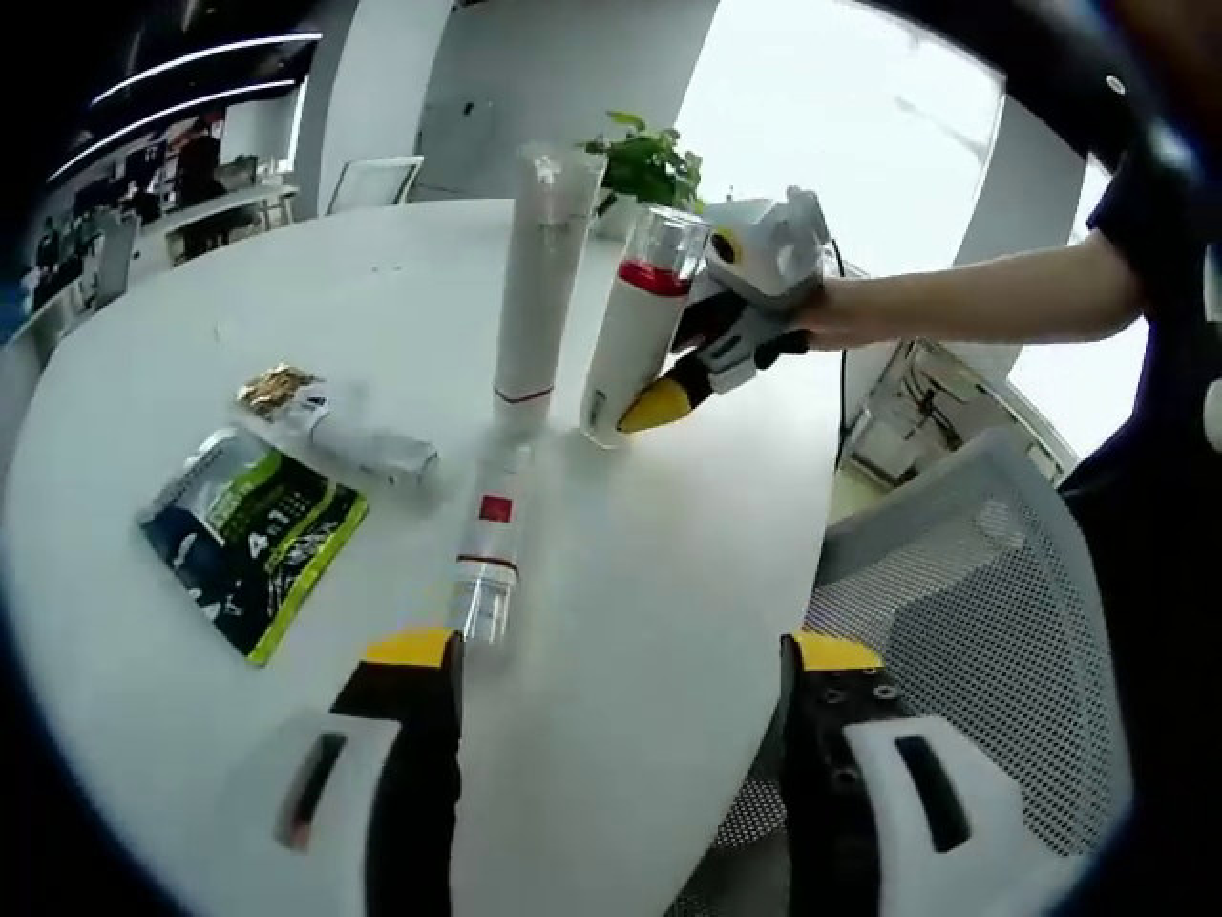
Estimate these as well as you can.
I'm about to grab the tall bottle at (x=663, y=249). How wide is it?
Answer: 1.7 inches
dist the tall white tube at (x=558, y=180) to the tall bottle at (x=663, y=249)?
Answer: 2.7 inches
